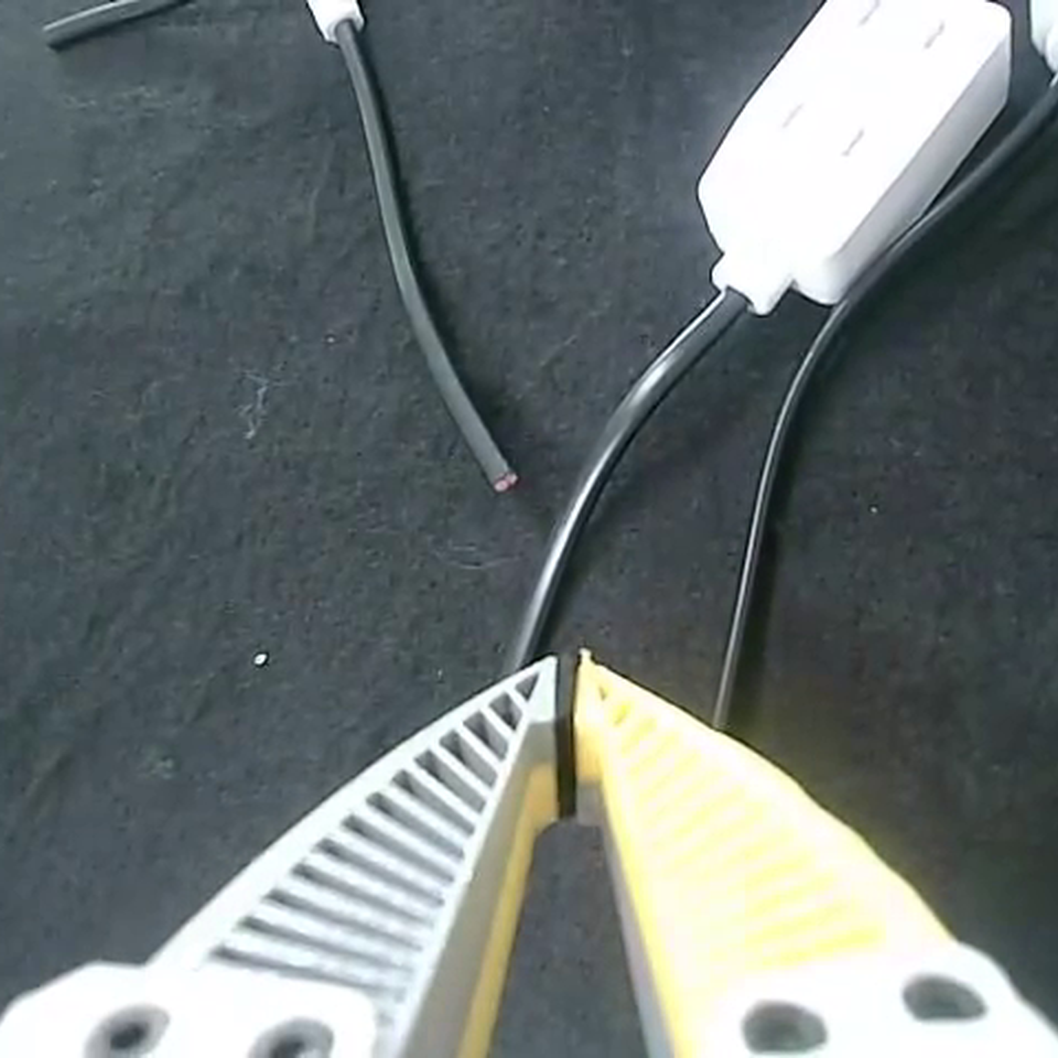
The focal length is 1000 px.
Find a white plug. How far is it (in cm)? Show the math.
Position in the image: (882, 98)
Edge pixels: (770, 77), (931, 201)
Size in the image = √((931 − 770)² + (201 − 77)²) = 203 px
True size ≈ 3.2 cm
Distance = focal length × true size / size in the image = 1000 × 3.2 / 203 = 15.8 cm
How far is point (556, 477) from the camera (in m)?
0.17
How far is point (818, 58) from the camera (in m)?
0.15
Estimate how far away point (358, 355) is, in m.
0.20
